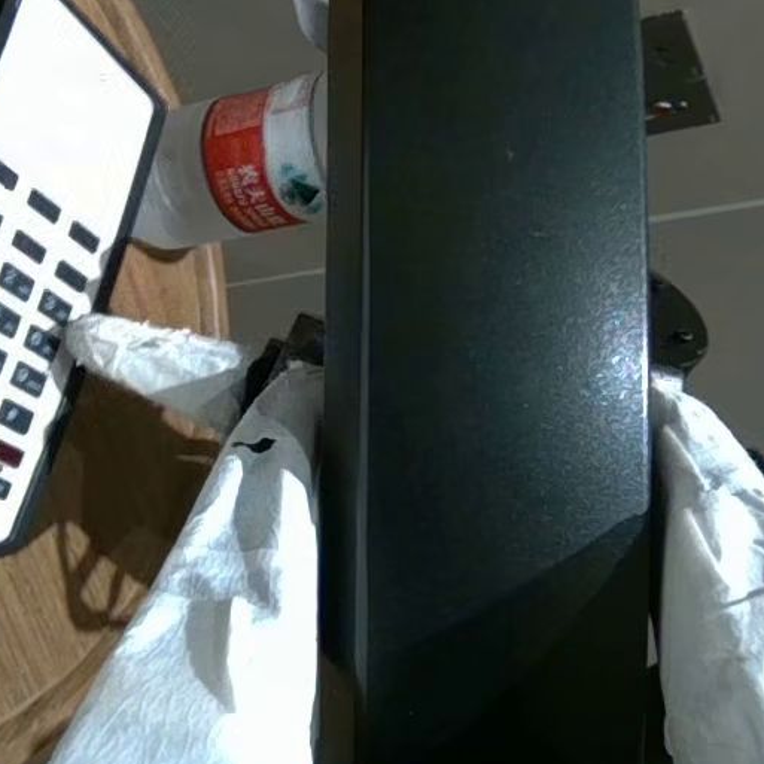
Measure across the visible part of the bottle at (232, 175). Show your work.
Physical size ~ 6.0 cm
Opposite edges: (216, 99), (245, 234)
Size in pixels = sqrt((245 - 216)**2 + (234 - 99)**2) = 138 px
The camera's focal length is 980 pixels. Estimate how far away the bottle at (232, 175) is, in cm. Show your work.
Depth = focal length * physical size / size in pixels = 980 * 6.0 / 138 = 42.6 cm
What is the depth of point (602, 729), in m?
0.094
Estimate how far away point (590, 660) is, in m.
0.094
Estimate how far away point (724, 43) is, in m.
0.745
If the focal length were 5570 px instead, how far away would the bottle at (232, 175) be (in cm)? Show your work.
Depth = focal length * physical size / size in pixels = 5570 * 6.0 / 138 = 242.2 cm
